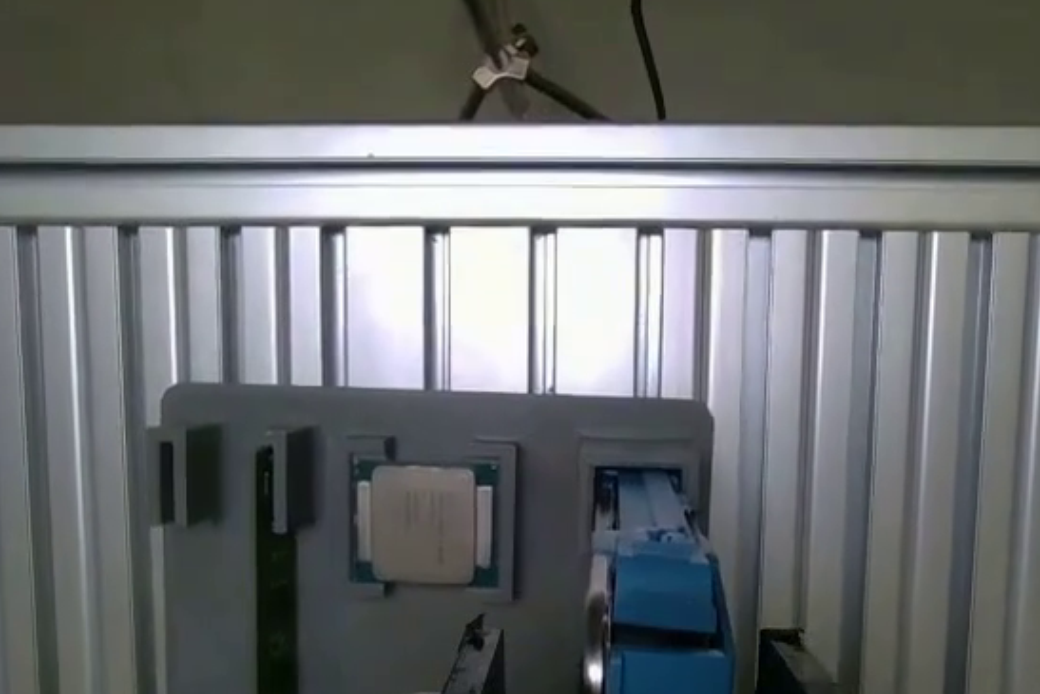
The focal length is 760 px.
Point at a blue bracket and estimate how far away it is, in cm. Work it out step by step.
Position in the image: (672, 634)
Opposite edges: (612, 639), (730, 633)
Apparent size = √((730 - 612)² + (639 - 633)²) = 118 px
Physical size ≈ 2.1 cm
Distance from the camera = focal length · physical size / apparent size = 760 · 2.1 / 118 = 13.5 cm
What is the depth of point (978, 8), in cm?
100.1
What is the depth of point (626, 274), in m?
0.281
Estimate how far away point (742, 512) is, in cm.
28.4
